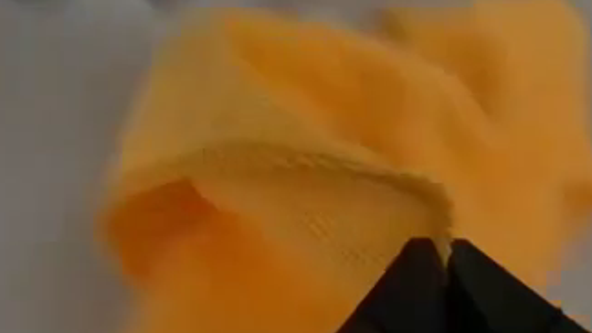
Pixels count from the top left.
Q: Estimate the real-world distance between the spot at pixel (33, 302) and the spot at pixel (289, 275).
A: About 0.072 m.
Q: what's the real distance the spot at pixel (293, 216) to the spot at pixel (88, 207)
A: About 0.064 m.
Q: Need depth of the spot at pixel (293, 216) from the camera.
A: About 0.167 m.
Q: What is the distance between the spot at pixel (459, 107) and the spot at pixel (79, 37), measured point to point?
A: About 0.120 m.
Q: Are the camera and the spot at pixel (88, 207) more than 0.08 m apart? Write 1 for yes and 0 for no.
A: 1
